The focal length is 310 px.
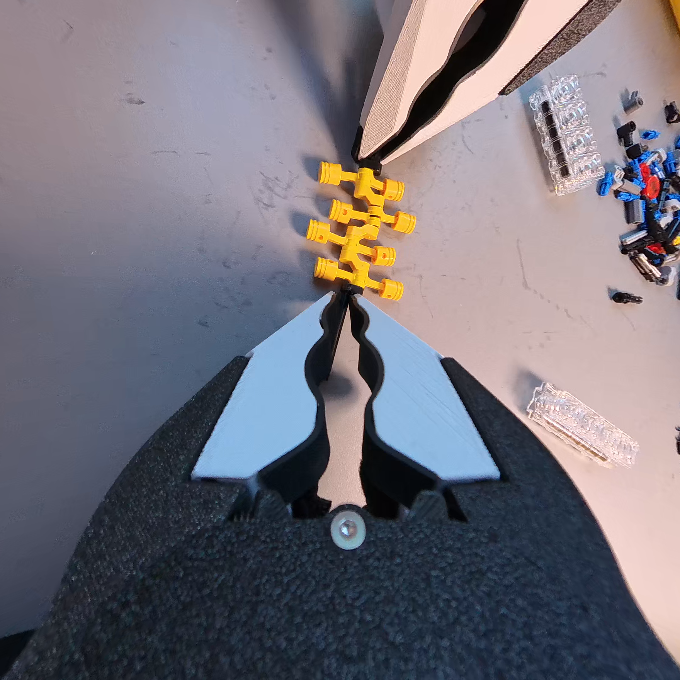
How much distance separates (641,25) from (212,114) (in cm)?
33.6

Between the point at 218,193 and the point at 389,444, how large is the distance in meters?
0.13

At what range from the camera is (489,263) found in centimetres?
18.1

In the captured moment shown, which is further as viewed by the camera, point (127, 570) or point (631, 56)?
point (631, 56)

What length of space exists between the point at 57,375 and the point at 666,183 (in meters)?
0.38

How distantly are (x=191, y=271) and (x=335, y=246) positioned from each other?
67mm

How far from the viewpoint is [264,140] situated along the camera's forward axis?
0.483 ft

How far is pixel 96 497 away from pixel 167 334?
0.07 metres

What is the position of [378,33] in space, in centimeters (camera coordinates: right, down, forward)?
(2.1, -16.9, 16.5)

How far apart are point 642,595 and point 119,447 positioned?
320 millimetres

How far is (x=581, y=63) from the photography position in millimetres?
208

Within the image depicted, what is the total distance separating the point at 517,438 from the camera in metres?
0.07

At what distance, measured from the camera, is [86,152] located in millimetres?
127

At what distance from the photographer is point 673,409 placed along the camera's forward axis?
0.22 metres

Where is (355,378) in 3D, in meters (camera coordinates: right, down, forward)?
(0.008, 0.019, 0.156)

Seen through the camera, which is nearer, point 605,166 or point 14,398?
point 14,398

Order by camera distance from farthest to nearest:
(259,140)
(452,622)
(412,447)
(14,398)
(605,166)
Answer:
(605,166) > (259,140) > (14,398) > (412,447) > (452,622)

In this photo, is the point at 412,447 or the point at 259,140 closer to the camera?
the point at 412,447

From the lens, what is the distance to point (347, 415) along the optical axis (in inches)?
6.08

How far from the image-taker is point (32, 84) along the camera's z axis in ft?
0.40

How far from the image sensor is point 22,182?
0.398 feet

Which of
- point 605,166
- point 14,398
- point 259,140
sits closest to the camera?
point 14,398

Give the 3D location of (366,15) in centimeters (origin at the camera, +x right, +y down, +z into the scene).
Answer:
(1.5, -17.7, 16.4)
